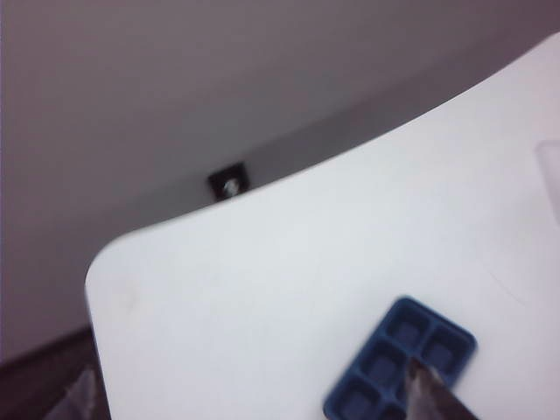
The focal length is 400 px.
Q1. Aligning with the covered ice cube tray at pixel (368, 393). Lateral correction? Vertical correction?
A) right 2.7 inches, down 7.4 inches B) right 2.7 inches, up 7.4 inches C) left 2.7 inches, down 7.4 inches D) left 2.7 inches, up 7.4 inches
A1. A

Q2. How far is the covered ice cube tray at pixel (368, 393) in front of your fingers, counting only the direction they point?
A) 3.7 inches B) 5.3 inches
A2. B

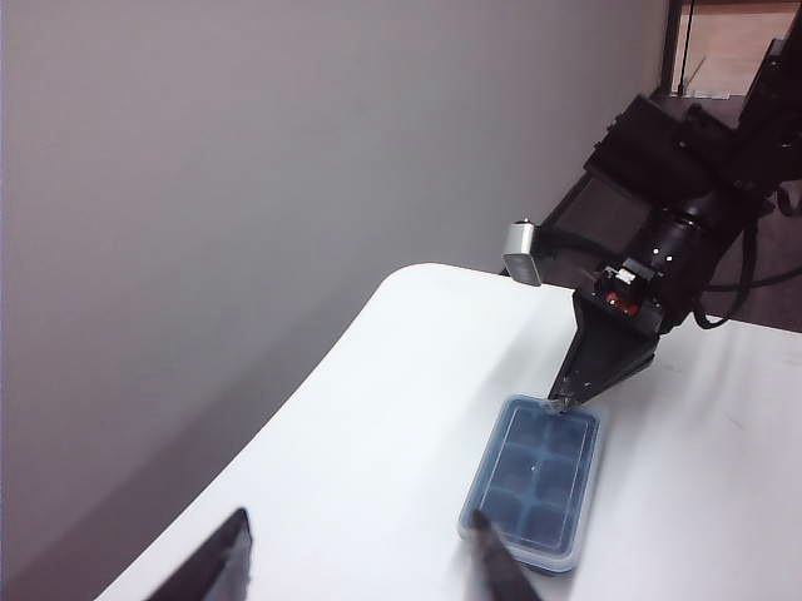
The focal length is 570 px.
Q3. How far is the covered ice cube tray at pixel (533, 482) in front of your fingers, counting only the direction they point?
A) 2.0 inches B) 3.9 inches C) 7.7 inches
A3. C

